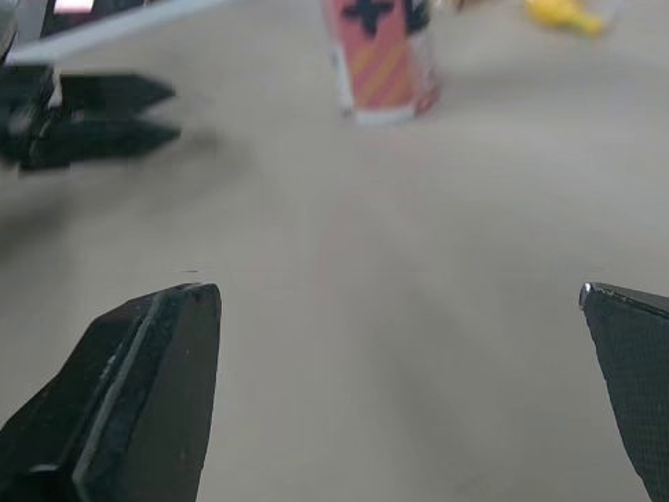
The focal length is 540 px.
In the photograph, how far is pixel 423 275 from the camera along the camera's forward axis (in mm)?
224

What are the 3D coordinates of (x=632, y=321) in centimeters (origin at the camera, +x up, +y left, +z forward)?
(-1.1, -4.8, 8.4)

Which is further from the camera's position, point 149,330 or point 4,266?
point 4,266

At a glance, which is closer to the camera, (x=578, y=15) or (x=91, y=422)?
(x=91, y=422)

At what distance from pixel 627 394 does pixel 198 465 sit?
0.069 m

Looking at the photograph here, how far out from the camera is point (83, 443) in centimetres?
5.6

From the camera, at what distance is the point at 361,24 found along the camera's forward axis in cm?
31.5

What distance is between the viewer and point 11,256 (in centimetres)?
30.6

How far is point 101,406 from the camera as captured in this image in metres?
0.060

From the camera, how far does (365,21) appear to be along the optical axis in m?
0.315

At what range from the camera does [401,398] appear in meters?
0.176

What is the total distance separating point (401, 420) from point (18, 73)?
0.962 feet

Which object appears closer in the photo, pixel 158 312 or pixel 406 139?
pixel 158 312

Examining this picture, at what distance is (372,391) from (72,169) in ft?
0.979

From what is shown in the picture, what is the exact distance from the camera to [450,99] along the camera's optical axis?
0.353 metres

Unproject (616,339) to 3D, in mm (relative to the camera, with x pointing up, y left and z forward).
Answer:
(-15, -48, 90)

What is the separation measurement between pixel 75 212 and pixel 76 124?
0.053 meters

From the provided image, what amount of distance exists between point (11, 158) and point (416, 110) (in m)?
0.244

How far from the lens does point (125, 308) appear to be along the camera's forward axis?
0.079 m

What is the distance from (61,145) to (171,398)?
0.293 m

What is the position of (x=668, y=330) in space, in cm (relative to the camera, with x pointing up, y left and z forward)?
(-1.1, -4.7, 7.4)
